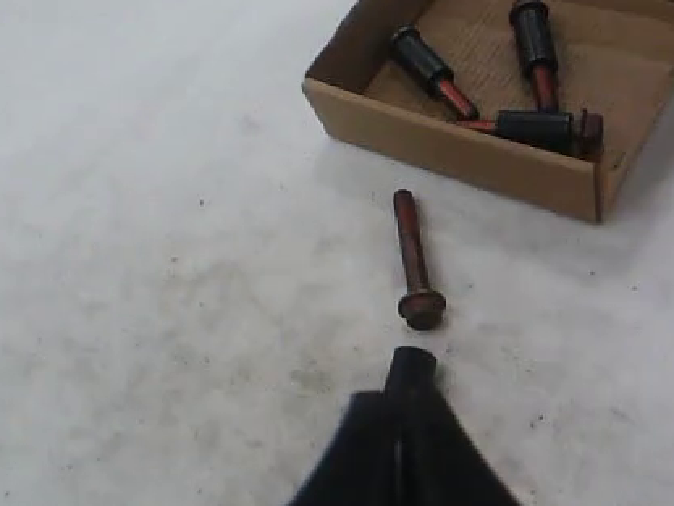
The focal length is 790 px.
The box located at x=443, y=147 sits 355 mm from the camera.
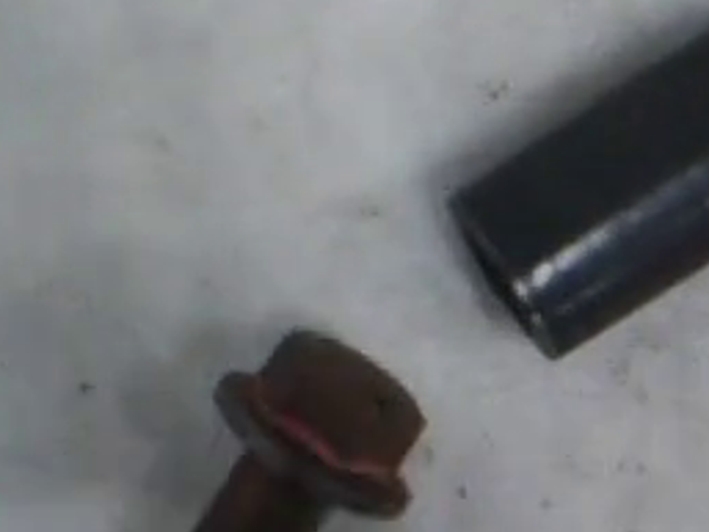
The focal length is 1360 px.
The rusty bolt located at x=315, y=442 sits 118 mm from the camera.
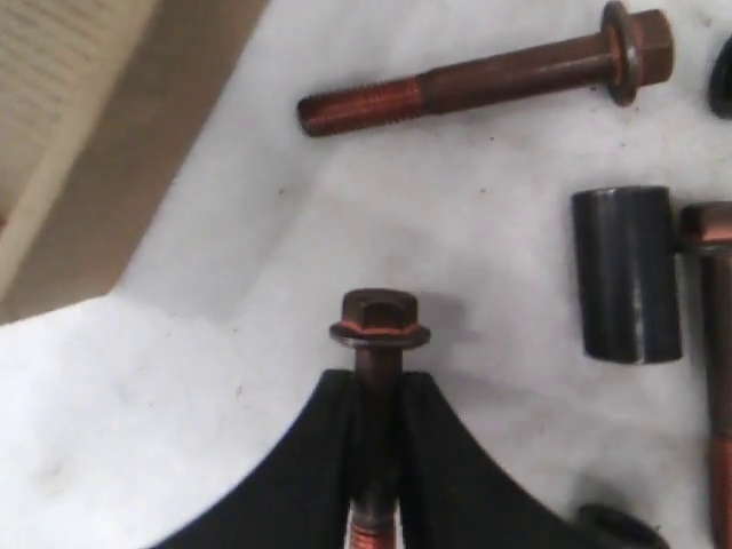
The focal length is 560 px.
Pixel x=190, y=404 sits 138 mm from the camera.
